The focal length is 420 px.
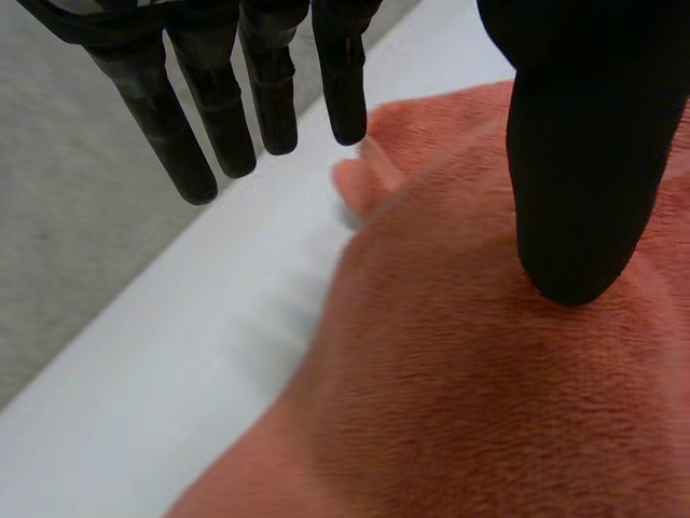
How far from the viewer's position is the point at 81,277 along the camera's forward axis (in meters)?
0.479

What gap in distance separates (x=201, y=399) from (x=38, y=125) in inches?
14.33

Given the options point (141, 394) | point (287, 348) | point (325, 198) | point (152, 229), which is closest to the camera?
point (287, 348)

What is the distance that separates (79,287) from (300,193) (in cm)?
28.8

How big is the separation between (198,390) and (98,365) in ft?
0.591

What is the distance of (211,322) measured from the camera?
1.061 feet

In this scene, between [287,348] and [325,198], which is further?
[325,198]

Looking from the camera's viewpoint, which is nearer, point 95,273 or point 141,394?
point 141,394

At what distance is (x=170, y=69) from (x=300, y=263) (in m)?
0.343

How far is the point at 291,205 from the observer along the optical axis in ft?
1.294

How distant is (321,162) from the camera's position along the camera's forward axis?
429 millimetres

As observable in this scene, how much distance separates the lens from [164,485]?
0.742 feet

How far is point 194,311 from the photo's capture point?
0.352 meters

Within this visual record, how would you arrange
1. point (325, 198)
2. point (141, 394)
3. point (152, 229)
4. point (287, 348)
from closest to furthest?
point (287, 348) → point (141, 394) → point (325, 198) → point (152, 229)

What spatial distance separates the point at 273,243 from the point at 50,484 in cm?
23.3

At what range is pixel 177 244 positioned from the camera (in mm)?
509

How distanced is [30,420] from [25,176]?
0.243m

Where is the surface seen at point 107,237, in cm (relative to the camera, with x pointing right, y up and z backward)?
(-27.7, 2.9, -48.8)

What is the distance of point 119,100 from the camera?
472mm

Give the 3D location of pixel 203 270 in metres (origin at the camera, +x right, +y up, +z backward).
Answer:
(-0.137, -0.007, -0.405)

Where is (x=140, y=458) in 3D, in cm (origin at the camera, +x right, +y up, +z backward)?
(-12.4, -11.8, -25.4)

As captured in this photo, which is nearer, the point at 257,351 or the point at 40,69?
the point at 257,351

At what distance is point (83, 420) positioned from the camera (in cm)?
33.0
